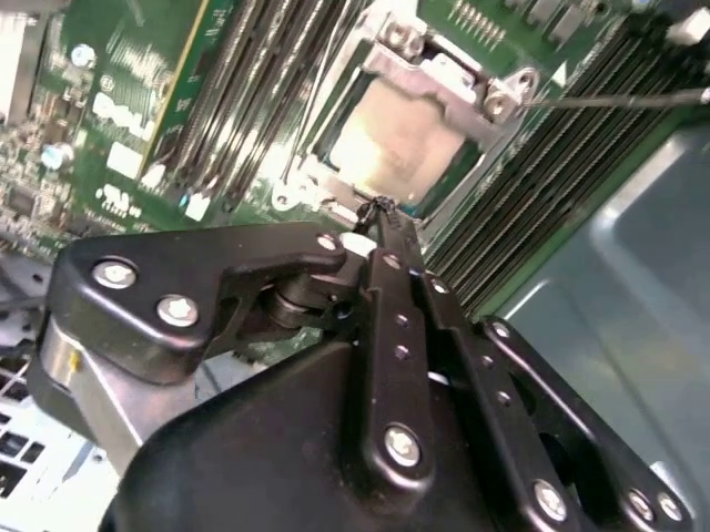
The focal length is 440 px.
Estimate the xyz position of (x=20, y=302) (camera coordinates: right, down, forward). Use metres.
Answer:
(-0.161, 0.019, 0.210)

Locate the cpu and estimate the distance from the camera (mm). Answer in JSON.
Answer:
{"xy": [401, 141], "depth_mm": 173}

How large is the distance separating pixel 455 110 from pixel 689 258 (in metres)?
0.10

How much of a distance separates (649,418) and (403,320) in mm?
93

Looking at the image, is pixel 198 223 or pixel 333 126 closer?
pixel 333 126

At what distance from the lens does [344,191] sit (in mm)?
187

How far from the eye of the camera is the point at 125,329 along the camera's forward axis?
0.218 ft

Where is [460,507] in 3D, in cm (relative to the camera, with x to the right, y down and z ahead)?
(1.7, 3.8, 6.8)

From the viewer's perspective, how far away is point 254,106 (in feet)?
0.57

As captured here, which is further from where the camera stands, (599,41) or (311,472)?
(599,41)

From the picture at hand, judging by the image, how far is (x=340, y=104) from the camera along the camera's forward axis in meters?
0.17

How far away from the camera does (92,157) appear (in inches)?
7.48

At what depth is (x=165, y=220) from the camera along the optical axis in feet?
0.67

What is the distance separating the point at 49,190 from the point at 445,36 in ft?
0.60

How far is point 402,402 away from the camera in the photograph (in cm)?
7.2

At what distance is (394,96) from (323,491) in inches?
5.59

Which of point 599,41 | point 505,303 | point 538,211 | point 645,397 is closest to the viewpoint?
point 645,397

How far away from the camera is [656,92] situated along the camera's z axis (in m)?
0.17
